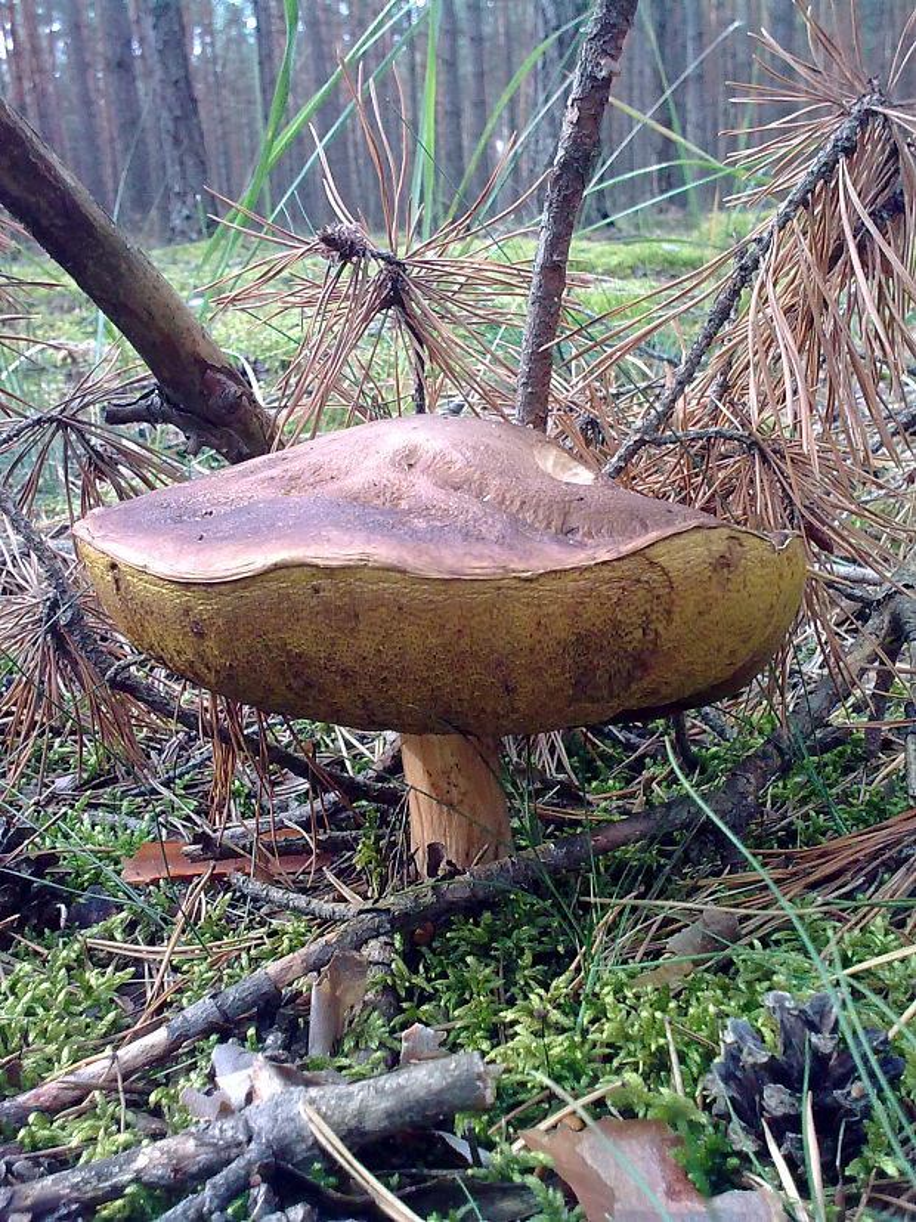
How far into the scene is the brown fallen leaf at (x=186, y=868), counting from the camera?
31.0cm.
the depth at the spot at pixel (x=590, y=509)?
23.2cm.
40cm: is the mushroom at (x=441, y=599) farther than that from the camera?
No.
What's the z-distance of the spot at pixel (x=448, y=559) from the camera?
20.6cm.
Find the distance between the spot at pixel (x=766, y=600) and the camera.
22.5cm.
